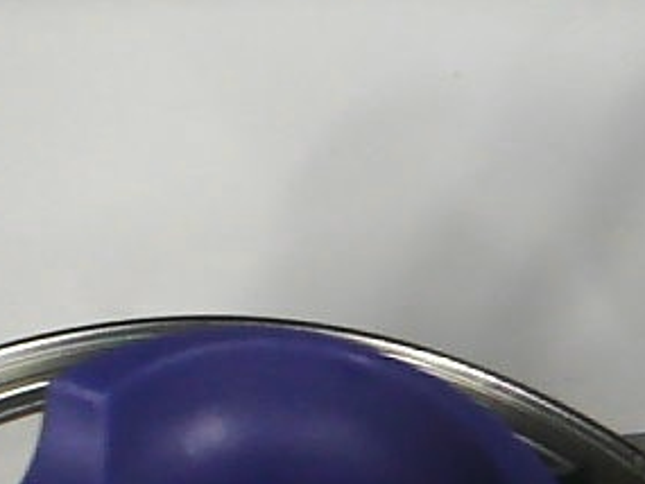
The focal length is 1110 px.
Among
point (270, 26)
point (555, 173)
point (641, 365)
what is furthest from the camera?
point (641, 365)

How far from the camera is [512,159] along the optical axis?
1.467 feet

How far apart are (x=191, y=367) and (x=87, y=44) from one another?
0.937 feet

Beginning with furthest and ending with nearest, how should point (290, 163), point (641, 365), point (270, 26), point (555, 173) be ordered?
1. point (641, 365)
2. point (555, 173)
3. point (290, 163)
4. point (270, 26)

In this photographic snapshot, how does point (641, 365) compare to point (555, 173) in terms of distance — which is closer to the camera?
point (555, 173)

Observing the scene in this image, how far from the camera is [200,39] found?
38.9 centimetres

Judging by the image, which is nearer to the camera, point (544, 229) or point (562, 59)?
point (562, 59)

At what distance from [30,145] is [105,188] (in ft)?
0.107

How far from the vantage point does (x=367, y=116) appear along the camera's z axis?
422 mm

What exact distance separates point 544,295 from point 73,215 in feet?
0.674

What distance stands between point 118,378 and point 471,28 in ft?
1.064

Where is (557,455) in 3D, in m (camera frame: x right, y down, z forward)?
(0.039, 0.035, 0.188)

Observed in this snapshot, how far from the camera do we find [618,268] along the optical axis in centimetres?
48.9

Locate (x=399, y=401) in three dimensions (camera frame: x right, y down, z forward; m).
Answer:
(0.008, 0.017, 0.117)

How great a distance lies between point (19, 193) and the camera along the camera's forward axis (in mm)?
404

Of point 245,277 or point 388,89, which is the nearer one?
point 388,89

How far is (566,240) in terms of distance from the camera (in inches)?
18.70

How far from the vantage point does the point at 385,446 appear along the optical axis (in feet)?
0.381

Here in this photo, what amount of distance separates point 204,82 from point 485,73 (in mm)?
107

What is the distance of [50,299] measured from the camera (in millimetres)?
433

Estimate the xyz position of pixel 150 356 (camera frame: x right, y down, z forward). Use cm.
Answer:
(-1.8, 1.2, 11.4)

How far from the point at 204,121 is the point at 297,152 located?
0.127ft

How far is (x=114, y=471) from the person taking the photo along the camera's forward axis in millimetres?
108
